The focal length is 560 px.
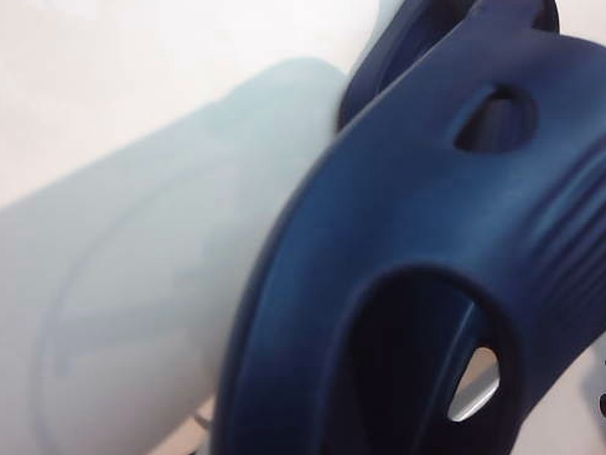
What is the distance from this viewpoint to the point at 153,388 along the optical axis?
252 mm

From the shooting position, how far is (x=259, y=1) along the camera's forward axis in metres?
0.326

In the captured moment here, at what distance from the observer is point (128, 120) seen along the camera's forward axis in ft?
0.876

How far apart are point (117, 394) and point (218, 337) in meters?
0.053

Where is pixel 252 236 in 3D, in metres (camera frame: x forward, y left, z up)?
(0.296, 0.027, -0.005)

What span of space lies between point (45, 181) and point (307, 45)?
6.91 inches

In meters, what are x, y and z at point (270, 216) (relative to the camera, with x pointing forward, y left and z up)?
(0.305, 0.017, 0.006)

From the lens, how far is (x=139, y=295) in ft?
0.839

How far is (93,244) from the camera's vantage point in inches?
9.78

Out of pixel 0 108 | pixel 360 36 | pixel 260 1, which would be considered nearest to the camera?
pixel 0 108

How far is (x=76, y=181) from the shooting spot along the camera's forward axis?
0.816ft

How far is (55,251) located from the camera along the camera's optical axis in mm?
239

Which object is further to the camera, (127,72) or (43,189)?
(127,72)

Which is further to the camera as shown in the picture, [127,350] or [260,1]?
[260,1]

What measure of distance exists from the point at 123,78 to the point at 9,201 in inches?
3.06

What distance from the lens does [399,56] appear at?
35.7 cm

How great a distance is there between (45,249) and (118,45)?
103 millimetres

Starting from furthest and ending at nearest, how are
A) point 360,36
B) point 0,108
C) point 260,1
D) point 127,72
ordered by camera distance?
point 360,36
point 260,1
point 127,72
point 0,108

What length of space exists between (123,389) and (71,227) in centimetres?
7.3

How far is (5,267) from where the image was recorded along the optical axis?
22.7 centimetres

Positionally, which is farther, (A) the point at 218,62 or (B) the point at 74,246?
(A) the point at 218,62

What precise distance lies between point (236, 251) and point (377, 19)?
200 millimetres

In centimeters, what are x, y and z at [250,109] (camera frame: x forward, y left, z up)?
(30.9, 2.8, 6.4)
